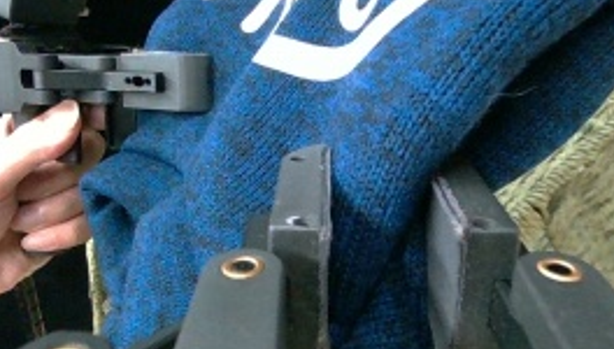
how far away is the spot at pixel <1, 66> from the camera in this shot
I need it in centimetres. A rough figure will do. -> about 21 cm
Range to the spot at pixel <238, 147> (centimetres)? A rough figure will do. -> about 13 cm
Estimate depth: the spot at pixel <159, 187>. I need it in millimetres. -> about 203 mm
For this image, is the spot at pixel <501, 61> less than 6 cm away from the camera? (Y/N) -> N
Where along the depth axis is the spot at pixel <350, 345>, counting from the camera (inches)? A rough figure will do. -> about 4 in
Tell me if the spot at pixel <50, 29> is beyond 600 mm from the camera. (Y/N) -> N
